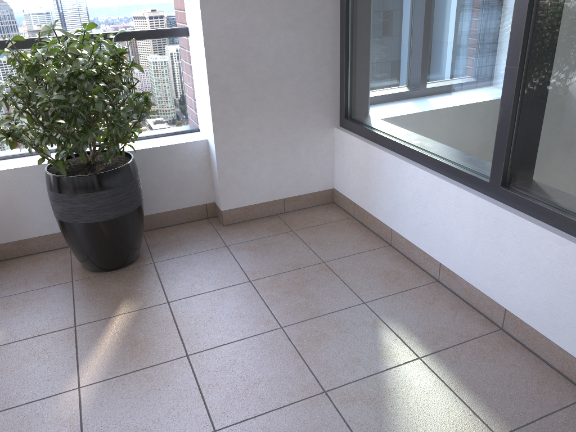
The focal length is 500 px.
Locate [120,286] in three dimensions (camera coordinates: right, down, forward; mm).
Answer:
(-818, 341, 2431)

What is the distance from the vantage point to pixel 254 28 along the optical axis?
2.62m

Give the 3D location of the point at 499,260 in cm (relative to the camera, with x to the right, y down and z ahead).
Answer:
(83, 18, 196)

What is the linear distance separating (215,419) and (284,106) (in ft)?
5.85

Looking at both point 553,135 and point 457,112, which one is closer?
point 553,135

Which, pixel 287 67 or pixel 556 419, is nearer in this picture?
pixel 556 419

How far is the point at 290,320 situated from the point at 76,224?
1.12m

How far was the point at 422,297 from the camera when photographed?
2248mm

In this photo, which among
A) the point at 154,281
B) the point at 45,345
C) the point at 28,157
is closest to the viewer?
the point at 45,345

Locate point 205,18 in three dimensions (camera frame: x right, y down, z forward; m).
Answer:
(-0.42, -0.99, 2.51)

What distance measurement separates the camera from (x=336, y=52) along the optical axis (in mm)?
2854

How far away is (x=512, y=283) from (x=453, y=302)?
0.33 meters

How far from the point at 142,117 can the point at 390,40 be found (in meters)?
1.25

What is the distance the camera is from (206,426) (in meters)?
1.64

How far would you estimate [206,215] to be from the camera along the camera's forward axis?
121 inches

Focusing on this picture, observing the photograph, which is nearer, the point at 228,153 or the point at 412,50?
the point at 412,50

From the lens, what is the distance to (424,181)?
2.31 m

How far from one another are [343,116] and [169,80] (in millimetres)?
1039

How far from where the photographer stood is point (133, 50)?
2751mm

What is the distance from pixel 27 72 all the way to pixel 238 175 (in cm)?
118

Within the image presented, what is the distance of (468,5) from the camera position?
1.93m

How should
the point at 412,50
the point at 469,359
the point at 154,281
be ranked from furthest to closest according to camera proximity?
1. the point at 154,281
2. the point at 412,50
3. the point at 469,359

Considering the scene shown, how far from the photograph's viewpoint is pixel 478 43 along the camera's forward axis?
1920mm
